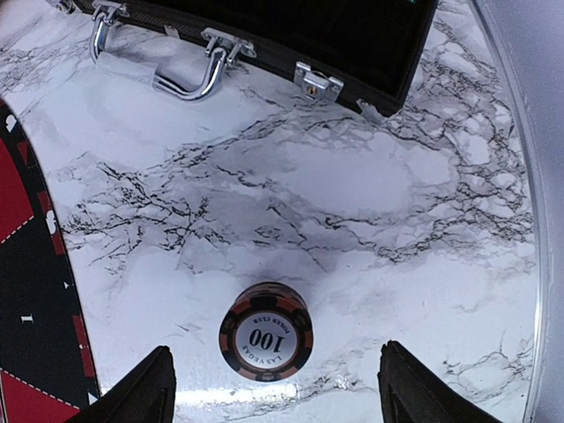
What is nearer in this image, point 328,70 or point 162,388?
point 162,388

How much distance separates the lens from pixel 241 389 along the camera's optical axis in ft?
0.532

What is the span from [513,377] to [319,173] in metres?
0.226

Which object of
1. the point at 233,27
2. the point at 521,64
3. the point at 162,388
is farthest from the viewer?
the point at 521,64

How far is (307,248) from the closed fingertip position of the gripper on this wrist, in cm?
8.3

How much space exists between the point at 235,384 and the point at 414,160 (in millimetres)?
175

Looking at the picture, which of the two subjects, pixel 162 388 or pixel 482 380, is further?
pixel 482 380

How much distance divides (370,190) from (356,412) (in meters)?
0.143

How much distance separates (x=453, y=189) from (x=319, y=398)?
157mm

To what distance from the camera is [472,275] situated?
0.170m

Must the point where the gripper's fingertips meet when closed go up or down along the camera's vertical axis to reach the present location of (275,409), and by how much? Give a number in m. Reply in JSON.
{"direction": "down", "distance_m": 0.072}

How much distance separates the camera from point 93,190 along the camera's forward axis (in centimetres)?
16.9

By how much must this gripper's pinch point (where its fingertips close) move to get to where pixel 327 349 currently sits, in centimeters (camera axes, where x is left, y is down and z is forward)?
(-3.0, 3.1, 7.1)

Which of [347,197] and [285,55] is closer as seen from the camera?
[285,55]

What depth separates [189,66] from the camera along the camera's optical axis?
17.6cm

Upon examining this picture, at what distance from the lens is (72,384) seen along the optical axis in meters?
0.157

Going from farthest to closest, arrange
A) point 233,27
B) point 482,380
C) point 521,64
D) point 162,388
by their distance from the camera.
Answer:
point 521,64 → point 482,380 → point 233,27 → point 162,388

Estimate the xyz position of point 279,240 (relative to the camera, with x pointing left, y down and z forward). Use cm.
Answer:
(-0.3, 1.7, 16.9)

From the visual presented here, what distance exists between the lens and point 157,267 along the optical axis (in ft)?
0.547

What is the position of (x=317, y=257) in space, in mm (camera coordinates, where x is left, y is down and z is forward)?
(-24, 27, 169)

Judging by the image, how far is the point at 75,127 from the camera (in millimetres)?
172

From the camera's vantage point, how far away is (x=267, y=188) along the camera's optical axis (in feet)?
0.562

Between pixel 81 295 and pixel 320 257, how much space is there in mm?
153

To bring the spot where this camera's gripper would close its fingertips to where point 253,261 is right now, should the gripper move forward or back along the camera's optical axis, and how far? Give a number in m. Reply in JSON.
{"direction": "forward", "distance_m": 0.075}

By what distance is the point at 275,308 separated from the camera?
11.9 cm

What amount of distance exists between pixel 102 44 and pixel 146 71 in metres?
0.051

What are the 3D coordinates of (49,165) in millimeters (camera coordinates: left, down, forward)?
(156, -31, 170)
